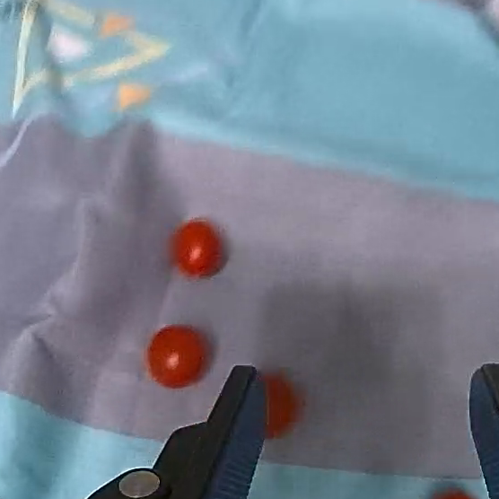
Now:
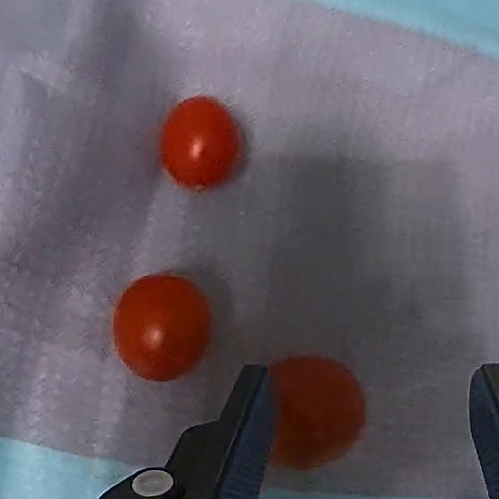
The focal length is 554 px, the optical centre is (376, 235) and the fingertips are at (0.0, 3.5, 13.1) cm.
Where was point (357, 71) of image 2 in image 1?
[302, 201]
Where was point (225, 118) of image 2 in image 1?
[214, 232]
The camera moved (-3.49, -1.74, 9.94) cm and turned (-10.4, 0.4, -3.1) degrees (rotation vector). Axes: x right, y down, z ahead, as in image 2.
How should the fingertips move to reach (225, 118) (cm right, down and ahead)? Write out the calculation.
Match in image 1: (214, 232)
Lens distortion: too large to triangulate
Depth ≈ 16.5 cm
Right of the camera ≈ -4.7 cm
Down from the camera ≈ -3.6 cm
From the fingertips = (right, down, depth) − fingertips = (-4.7, -3.6, 16.5) − (0.0, 3.5, 13.1) = (-4.7, -7.1, 3.4) cm
Between the fingers? no
